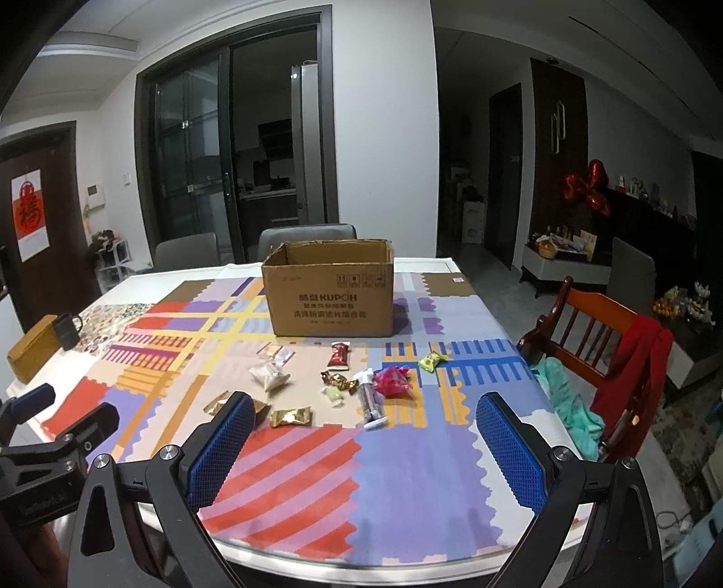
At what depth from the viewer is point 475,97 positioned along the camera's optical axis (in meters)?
2.750

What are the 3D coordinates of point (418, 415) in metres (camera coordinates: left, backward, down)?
(-0.072, -0.357, 0.142)

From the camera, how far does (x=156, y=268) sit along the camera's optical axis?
3.310 ft

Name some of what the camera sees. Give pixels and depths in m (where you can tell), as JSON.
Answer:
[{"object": "small gold packet", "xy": [291, 417], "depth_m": 0.350}, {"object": "pink packet", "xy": [394, 382], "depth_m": 0.374}, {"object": "red wrapper", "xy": [340, 356], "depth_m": 0.453}, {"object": "open cardboard box", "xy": [330, 294], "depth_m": 0.475}, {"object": "green candy", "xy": [431, 362], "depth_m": 0.439}, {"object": "clear tube-like pack", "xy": [371, 400]}]

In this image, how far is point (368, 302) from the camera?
48.1 centimetres

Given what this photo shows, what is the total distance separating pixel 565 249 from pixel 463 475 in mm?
2404

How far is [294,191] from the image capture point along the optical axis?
10.608ft

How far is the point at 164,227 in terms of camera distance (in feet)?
5.645

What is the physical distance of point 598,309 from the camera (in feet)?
1.697

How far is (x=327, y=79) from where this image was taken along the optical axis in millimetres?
1150

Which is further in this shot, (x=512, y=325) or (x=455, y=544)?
(x=512, y=325)

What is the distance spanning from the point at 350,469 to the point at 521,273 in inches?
107.83

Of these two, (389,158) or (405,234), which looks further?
(405,234)

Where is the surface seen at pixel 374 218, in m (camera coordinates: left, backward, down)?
(-0.055, -1.570, -0.543)

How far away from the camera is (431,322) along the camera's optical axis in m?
0.561

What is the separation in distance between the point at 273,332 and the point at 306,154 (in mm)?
1463

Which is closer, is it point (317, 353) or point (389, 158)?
point (317, 353)

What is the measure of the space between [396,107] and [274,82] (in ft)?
8.584
